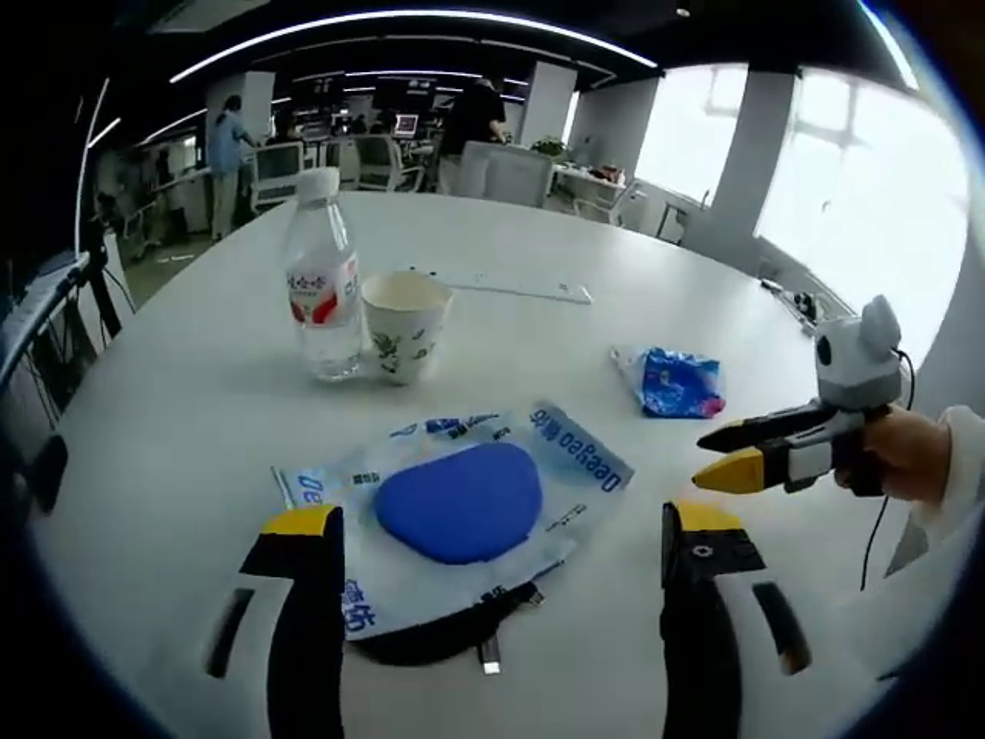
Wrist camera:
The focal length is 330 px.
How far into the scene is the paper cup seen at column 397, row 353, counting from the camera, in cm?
24.9cm

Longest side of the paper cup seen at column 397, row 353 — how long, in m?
0.091m

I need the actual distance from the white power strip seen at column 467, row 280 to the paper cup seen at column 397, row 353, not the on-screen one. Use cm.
23.0cm

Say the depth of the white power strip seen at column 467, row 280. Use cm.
44.8cm

